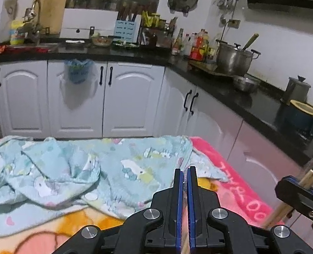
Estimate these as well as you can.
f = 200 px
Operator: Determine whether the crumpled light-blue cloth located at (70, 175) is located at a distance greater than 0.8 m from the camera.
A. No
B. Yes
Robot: A. No
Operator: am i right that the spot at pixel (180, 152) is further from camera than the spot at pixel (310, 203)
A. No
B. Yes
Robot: B. Yes
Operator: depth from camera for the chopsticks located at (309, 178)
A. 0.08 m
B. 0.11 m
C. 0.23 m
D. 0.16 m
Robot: B. 0.11 m
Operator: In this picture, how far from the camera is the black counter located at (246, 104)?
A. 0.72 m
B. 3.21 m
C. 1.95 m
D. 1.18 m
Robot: A. 0.72 m
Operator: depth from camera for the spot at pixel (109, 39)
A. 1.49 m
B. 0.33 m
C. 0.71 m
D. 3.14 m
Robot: A. 1.49 m
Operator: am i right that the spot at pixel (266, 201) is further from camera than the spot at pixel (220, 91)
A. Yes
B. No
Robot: B. No
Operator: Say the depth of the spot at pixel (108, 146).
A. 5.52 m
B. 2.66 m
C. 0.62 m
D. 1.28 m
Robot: C. 0.62 m
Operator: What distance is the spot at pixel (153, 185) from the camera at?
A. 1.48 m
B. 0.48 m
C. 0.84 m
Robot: B. 0.48 m
